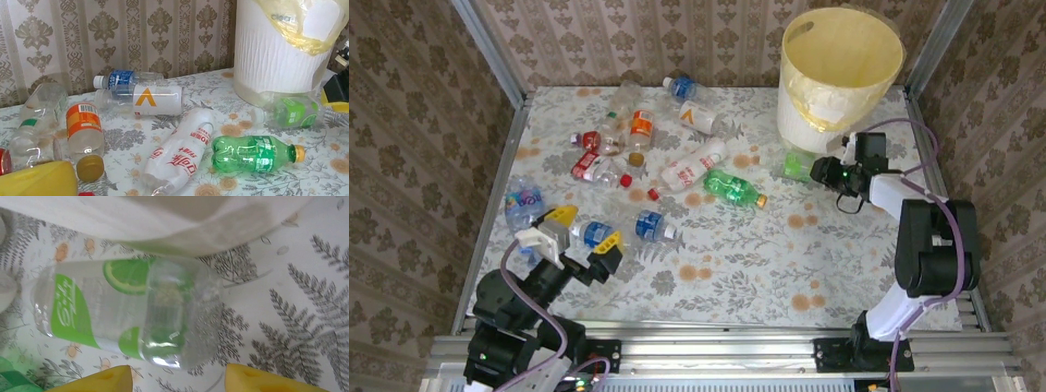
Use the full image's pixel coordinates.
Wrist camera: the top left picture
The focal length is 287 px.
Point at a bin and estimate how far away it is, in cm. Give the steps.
Pixel: (268, 54)
Opposite edges: (235, 35), (336, 38)
Size in pixels = √((336 − 235)² + (38 − 35)²) = 101 px
Physical size ≈ 22.4 cm
Depth = focal length × physical size / size in pixels = 287 × 22.4 / 101 = 63.7 cm
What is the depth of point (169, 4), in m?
0.734
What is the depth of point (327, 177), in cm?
50.0
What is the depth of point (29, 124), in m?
0.498
